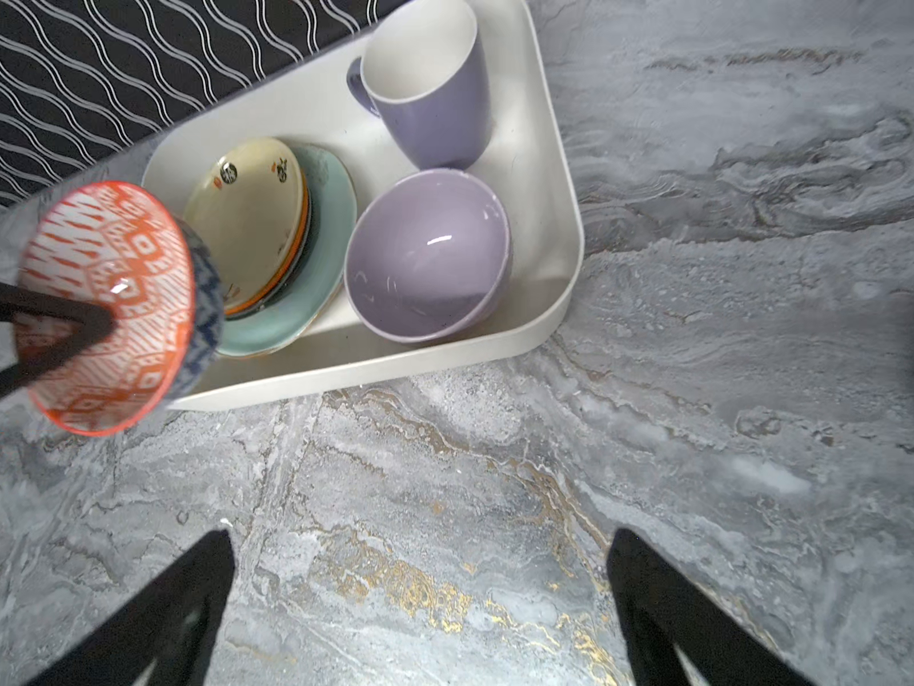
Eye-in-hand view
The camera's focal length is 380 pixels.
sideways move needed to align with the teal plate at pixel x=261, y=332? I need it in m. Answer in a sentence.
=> The TCP must translate sideways to align with the teal plate at pixel x=261, y=332, by 0.133 m left.
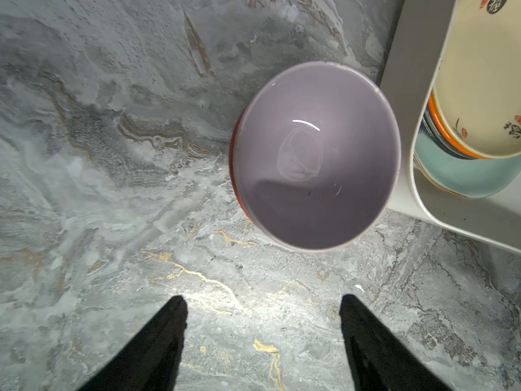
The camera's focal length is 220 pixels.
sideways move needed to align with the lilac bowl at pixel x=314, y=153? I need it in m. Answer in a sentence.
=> The TCP must translate sideways to align with the lilac bowl at pixel x=314, y=153, by 0.046 m right.
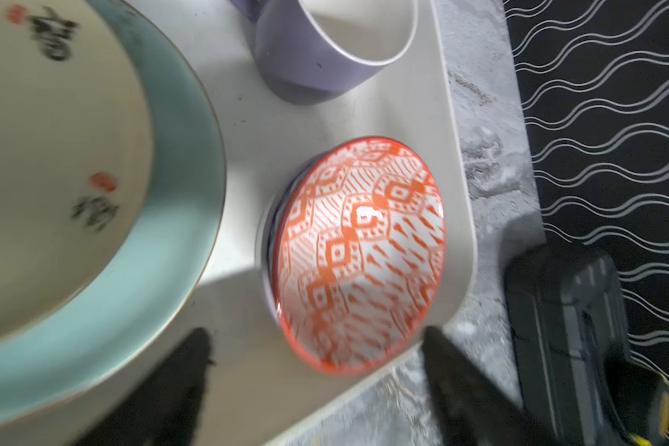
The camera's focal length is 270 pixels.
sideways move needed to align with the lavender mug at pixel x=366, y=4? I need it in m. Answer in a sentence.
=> The TCP must translate sideways to align with the lavender mug at pixel x=366, y=4, by 0.037 m right.
